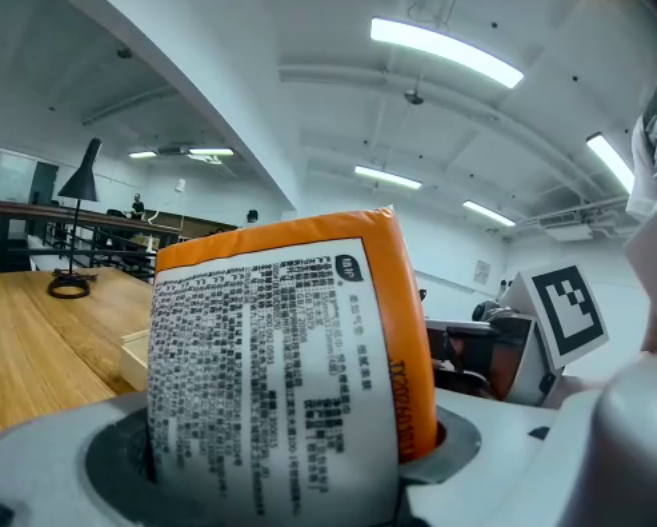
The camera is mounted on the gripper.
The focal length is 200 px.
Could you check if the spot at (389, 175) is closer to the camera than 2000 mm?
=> No
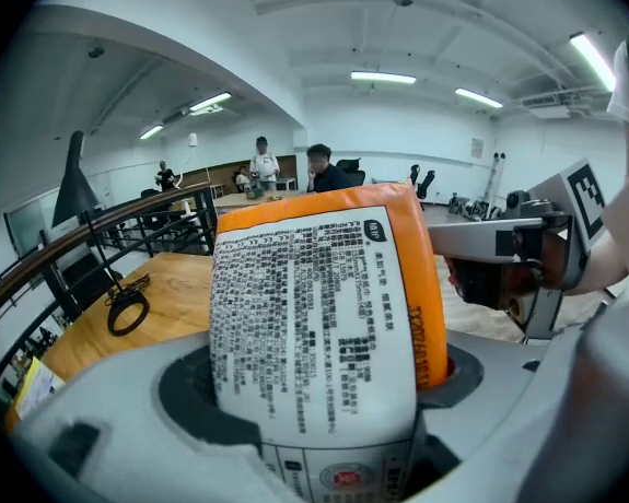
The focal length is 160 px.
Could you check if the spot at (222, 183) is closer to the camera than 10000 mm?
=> Yes
